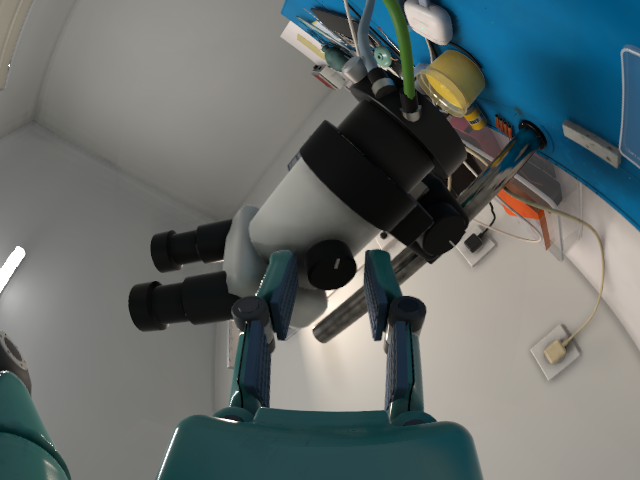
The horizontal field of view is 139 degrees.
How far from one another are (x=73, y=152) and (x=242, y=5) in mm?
2052

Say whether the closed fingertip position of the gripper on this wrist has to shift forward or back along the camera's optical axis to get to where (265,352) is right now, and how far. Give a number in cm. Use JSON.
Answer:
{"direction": "back", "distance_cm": 4.2}

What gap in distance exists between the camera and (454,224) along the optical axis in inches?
8.05

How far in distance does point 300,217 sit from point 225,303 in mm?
69

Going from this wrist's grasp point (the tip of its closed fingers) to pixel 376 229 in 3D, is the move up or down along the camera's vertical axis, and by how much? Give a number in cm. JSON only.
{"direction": "up", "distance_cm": 2.9}

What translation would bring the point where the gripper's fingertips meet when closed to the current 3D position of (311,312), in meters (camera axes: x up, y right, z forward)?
(-0.026, -0.011, 0.040)

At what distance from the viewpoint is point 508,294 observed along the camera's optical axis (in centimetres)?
48.6

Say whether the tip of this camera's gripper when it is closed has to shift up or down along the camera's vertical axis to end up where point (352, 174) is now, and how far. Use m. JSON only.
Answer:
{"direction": "up", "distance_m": 0.055}

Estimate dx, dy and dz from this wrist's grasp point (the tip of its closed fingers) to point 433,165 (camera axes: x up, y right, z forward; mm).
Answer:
(67, 62, 8)

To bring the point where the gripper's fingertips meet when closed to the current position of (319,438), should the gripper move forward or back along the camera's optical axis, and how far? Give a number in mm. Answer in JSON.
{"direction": "back", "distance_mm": 91}

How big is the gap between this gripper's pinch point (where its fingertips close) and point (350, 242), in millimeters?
31

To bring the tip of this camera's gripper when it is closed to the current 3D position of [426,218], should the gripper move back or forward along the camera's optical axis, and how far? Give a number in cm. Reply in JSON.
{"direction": "forward", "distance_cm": 4.6}

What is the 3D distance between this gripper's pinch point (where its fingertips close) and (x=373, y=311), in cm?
3.1

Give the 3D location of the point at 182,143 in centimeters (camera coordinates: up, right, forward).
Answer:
(88.8, -126.5, 209.4)

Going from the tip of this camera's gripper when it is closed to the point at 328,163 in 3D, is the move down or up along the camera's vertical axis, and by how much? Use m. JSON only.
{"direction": "up", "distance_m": 0.062}

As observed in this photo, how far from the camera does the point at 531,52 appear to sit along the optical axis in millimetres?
122

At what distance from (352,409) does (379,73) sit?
2.641ft

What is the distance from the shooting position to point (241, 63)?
1.787 metres

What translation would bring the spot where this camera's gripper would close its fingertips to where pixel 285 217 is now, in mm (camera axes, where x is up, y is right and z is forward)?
(36, -25, 17)

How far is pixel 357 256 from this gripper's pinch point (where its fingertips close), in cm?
83.0
